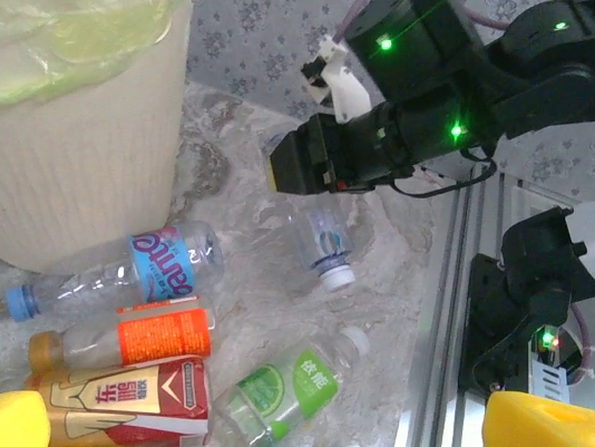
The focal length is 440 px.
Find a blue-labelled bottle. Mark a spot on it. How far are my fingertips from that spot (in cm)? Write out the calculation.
Where the fingertips would meet: at (264, 417), depth ~ 9.3 cm
Blue-labelled bottle: at (175, 262), depth ~ 41.1 cm
Ahead = object depth - fingertip depth = 41.1 - 9.3 = 31.8 cm
Right of the fingertips ~ -7.9 cm
Down from the fingertips ~ -2.6 cm
Distance = sqrt(ahead**2 + right**2 + down**2) = sqrt(31.8**2 + (-7.9)**2 + (-2.6)**2) = 32.9 cm
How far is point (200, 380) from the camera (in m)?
0.34
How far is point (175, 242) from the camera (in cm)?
41.7
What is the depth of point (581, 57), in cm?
25.9
